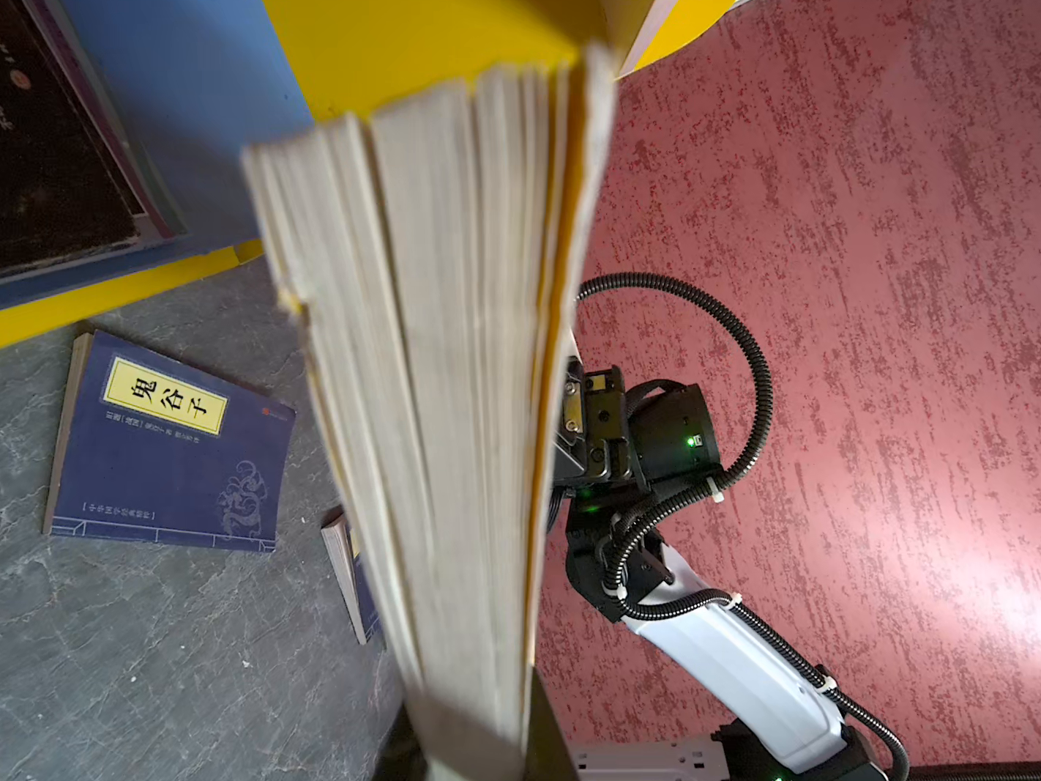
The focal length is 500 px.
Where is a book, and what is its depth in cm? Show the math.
Pixel: (173, 445)
Edge pixels: (58, 430), (283, 466)
Size in the image = sqrt((283 - 58)^2 + (466 - 430)^2) = 228 px
Actual size ≈ 18.1 cm
Distance = focal length * actual size / size in the image = 500 * 18.1 / 228 = 39.7 cm
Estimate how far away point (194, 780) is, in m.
0.351
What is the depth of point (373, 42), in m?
0.417
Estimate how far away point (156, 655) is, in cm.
34.9
